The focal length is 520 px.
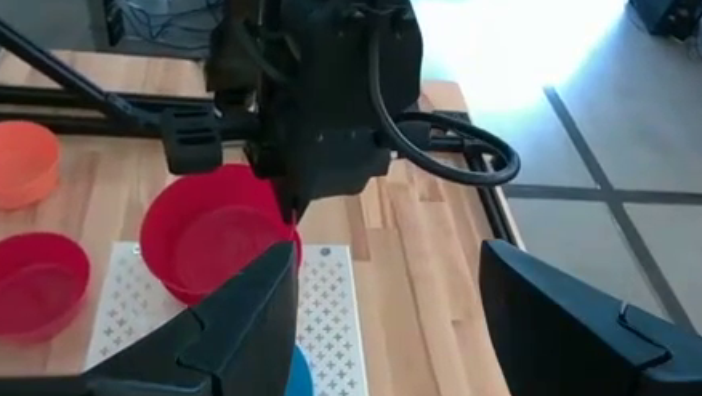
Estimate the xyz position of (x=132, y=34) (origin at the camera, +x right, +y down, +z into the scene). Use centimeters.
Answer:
(-96.1, -71.9, 226.3)

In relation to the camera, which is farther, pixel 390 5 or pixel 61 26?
pixel 61 26

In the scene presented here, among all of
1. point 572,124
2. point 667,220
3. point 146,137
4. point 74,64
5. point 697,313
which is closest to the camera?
point 146,137

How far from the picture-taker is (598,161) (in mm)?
2265

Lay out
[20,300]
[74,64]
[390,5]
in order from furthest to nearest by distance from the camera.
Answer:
1. [74,64]
2. [20,300]
3. [390,5]

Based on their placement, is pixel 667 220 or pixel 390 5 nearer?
pixel 390 5

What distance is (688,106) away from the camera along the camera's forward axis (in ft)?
8.899

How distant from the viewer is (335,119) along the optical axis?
26.8 cm

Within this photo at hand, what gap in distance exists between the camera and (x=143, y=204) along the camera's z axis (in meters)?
0.662

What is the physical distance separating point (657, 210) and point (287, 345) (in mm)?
2386

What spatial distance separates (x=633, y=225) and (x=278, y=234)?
196.3cm

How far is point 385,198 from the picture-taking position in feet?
2.444

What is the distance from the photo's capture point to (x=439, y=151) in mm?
828

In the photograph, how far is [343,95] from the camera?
258 mm

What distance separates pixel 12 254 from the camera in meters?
0.552

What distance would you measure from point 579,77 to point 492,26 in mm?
562

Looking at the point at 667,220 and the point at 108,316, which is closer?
the point at 108,316

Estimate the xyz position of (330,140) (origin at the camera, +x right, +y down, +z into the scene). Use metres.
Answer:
(-0.011, -0.031, 0.278)

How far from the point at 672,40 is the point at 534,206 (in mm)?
2032

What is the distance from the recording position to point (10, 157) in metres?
0.650

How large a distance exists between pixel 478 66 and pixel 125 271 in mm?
2406

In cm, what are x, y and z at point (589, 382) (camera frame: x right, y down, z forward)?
(3.2, 2.5, 7.0)

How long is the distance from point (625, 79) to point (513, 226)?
8.161 ft
